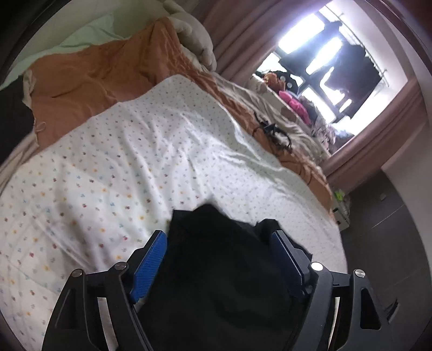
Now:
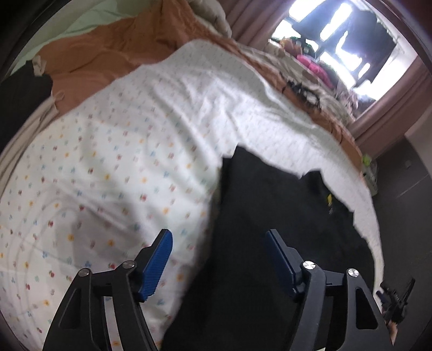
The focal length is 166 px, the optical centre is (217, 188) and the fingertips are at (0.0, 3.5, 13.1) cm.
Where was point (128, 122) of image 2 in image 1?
[95, 169]
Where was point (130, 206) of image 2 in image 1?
[90, 251]
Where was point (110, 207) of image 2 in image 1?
[76, 249]
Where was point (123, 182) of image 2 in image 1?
[86, 229]
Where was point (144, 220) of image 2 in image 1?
[101, 264]
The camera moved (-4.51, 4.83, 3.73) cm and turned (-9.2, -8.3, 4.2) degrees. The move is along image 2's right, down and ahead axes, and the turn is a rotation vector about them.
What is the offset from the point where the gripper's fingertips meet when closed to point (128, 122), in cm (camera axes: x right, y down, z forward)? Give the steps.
Same point in image 1: (95, 169)
Lens distortion: too large to triangulate
Depth ≈ 23.6 cm
Right of the camera ≈ -15.1 cm
Down from the camera ≈ -11.1 cm
Offset = (right, down, depth) − fingertips = (-15.1, -11.1, 23.6) − (0.0, 3.5, 13.1) = (-15.1, -14.6, 10.5) cm
Between the fingers? no
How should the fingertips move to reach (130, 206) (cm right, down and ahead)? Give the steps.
Same point in image 1: (90, 251)
Lens distortion: too large to triangulate
Depth ≈ 16.6 cm
Right of the camera ≈ -9.7 cm
Down from the camera ≈ 2.1 cm
Offset = (right, down, depth) − fingertips = (-9.7, 2.1, 16.6) − (0.0, 3.5, 13.1) = (-9.7, -1.4, 3.5) cm
Between the fingers? no
